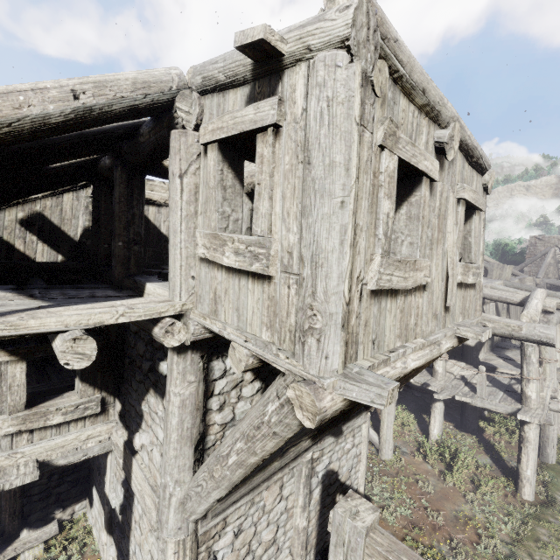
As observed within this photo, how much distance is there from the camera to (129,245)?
5.28 meters

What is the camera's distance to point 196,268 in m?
3.55

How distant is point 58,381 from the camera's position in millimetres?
6848

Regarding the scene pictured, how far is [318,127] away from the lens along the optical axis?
6.79 ft

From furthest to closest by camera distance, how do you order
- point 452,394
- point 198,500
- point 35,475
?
point 452,394 > point 35,475 > point 198,500

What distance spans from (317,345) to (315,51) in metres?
2.24

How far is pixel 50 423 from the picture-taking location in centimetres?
476

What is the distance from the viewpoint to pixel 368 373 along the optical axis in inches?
87.4

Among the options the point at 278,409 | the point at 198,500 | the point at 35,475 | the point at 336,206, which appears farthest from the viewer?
the point at 35,475

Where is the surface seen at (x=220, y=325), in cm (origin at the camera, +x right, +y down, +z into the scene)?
(-66, 50, 308)

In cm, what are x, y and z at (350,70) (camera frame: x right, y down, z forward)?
(51, -150, 201)

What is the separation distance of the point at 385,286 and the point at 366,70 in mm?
1729

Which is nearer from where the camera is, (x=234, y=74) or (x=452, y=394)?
(x=234, y=74)

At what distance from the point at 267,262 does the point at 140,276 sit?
3.65m

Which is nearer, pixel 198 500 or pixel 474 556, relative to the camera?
pixel 198 500

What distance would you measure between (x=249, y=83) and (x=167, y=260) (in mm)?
8691

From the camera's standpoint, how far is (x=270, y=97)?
243cm

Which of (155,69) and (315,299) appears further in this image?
(155,69)

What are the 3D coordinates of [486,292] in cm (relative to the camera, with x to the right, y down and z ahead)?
(791, 49, 1075)

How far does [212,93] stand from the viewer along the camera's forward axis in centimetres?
329

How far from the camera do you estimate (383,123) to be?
2.35 meters

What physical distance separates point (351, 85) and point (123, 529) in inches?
291

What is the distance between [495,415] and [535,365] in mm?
5412
